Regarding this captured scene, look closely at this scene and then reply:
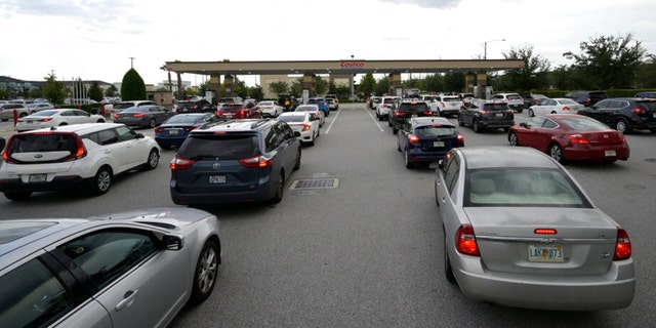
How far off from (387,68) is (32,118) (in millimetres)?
38552

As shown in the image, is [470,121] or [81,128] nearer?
[81,128]

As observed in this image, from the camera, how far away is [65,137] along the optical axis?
918cm

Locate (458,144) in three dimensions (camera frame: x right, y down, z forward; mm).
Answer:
(3465, -530, 11414)

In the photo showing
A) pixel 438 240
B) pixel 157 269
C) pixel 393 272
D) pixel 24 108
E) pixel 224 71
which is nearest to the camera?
pixel 157 269

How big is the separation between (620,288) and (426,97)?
37.2 m

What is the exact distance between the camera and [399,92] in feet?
173

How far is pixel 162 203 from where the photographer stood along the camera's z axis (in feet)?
29.7

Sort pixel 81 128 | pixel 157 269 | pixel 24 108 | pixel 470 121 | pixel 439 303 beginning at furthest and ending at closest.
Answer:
pixel 24 108
pixel 470 121
pixel 81 128
pixel 439 303
pixel 157 269

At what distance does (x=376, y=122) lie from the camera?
28.8 m

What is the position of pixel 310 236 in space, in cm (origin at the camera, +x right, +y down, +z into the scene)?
(-27, 111, 659)

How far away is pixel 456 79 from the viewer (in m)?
77.4

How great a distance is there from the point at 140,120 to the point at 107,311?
24.8 metres

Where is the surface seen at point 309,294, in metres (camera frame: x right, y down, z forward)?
(-0.21, 1.41, 4.66)

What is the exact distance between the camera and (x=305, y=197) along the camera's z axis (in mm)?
9094

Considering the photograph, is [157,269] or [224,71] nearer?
[157,269]

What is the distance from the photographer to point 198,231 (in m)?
4.62

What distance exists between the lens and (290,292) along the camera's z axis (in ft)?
15.5

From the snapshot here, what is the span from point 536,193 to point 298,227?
374 centimetres

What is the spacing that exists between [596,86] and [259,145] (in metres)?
46.5

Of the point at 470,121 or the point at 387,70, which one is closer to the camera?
the point at 470,121

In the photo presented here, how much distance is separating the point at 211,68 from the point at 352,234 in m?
48.3

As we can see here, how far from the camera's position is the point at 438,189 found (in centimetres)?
720
